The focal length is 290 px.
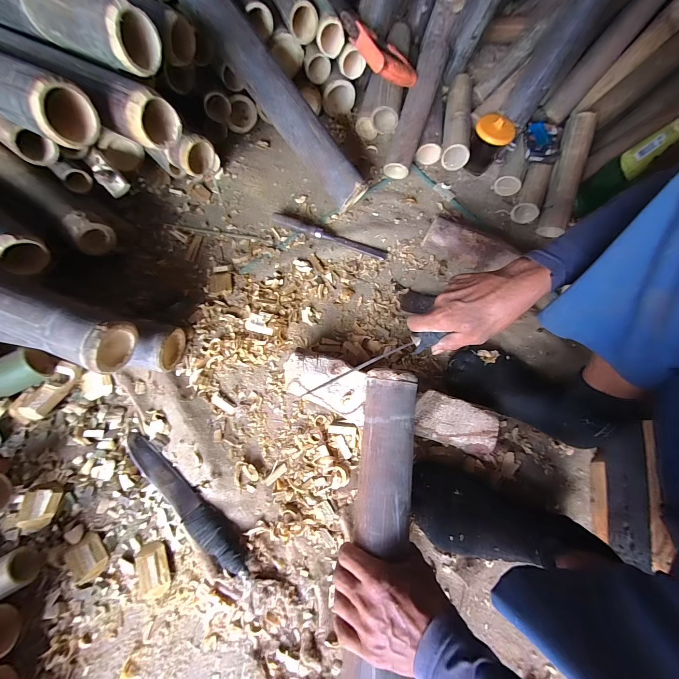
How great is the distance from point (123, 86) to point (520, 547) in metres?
0.78

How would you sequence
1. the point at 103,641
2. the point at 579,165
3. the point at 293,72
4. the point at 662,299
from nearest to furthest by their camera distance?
the point at 662,299
the point at 103,641
the point at 579,165
the point at 293,72

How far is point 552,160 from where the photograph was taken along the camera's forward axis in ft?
1.97

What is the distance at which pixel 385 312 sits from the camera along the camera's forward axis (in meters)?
0.55

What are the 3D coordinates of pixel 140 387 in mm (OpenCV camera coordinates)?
(-326, 79, 481)

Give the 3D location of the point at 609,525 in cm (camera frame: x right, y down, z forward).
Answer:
(39.3, 27.1, 42.8)

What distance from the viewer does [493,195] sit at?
65.3 cm

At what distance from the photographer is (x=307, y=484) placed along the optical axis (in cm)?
45.3

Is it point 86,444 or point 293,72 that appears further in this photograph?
point 293,72

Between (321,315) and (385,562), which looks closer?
(385,562)

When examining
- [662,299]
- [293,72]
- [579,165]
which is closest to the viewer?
[662,299]

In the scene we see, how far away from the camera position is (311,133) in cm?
53.3

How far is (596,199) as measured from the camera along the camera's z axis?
22.47 inches

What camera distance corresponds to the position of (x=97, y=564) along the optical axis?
40.8 centimetres

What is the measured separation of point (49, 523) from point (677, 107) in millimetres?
1225

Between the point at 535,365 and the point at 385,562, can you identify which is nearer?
the point at 385,562

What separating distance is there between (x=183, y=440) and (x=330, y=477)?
235mm

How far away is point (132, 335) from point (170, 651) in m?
0.42

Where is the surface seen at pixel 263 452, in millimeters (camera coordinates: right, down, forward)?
(-120, 179, 465)

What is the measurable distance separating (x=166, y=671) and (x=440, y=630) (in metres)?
0.36

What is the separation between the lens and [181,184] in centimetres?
62.7

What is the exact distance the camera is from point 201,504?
432mm

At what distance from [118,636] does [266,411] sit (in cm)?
33.7
